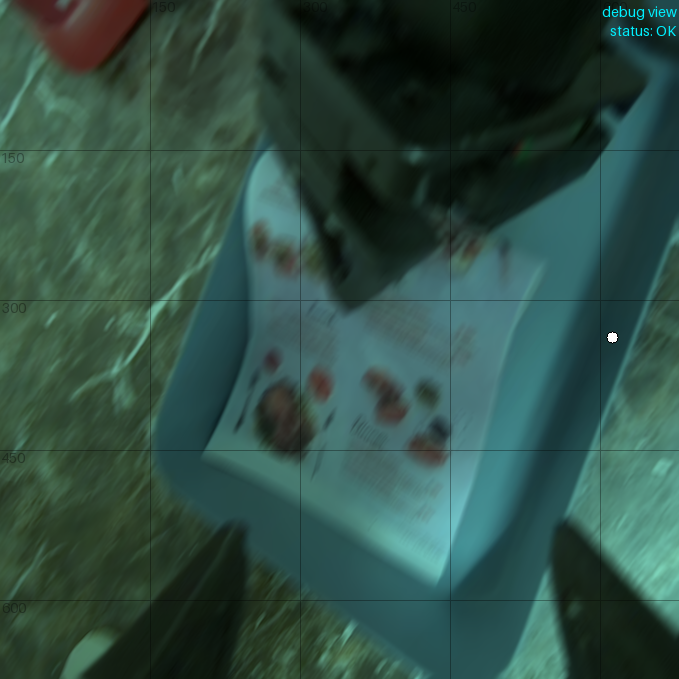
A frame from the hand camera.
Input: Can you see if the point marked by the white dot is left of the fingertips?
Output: no
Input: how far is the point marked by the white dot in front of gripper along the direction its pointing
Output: I'd say 82 millimeters.
